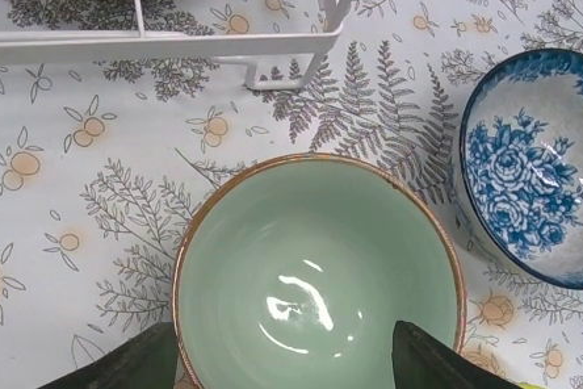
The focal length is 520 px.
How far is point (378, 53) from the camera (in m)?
0.293
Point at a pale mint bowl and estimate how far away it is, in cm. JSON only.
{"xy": [303, 259], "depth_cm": 24.2}
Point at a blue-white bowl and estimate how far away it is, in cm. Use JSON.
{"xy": [566, 171], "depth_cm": 29.0}
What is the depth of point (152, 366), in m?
0.123
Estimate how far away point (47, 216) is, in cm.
24.2
